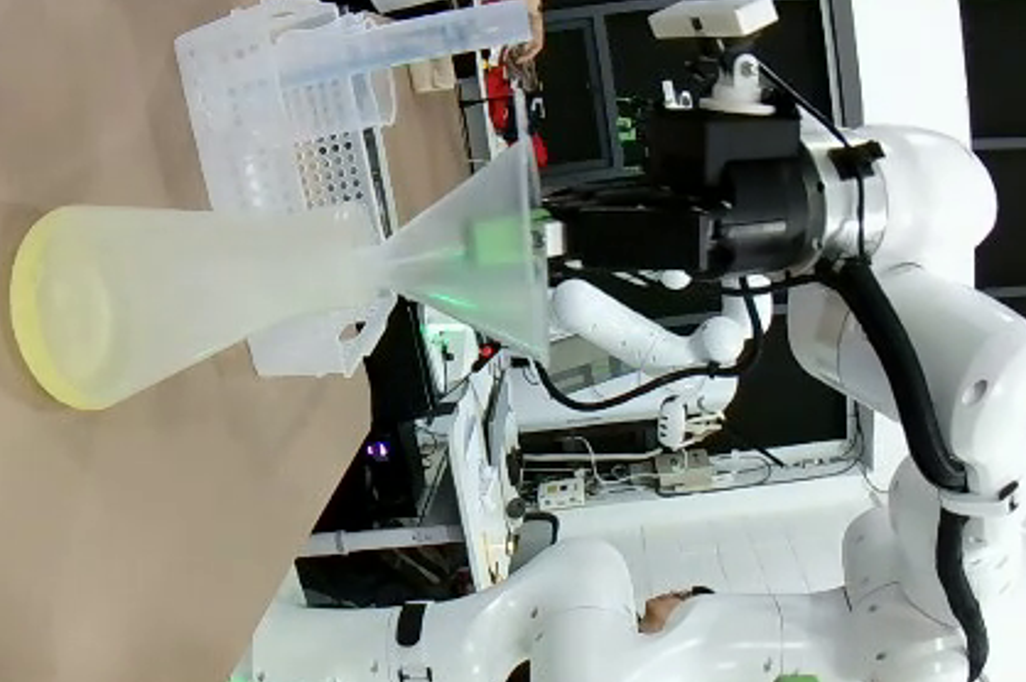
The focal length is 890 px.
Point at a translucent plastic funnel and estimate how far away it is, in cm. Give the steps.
Position in the image: (470, 258)
Edge pixels: (385, 260), (542, 251)
Size in the image = sqrt((542 - 385)**2 + (260 - 251)**2) = 157 px
Real size ~ 6.9 cm
Depth = focal length * real size / size in the image = 890 * 6.9 / 157 = 39.1 cm
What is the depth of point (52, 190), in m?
0.40
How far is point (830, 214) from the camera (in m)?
0.43
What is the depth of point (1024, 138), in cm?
388.1
